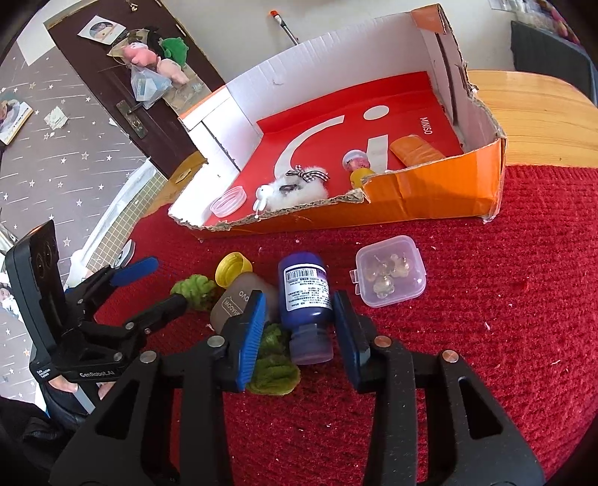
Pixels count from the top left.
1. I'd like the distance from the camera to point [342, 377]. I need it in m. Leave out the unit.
0.099
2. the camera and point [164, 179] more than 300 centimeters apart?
nope
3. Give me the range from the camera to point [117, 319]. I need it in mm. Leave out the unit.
263
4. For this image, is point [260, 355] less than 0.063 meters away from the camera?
nope
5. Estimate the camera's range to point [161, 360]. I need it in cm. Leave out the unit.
6.4
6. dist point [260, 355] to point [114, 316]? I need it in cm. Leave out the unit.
34.2
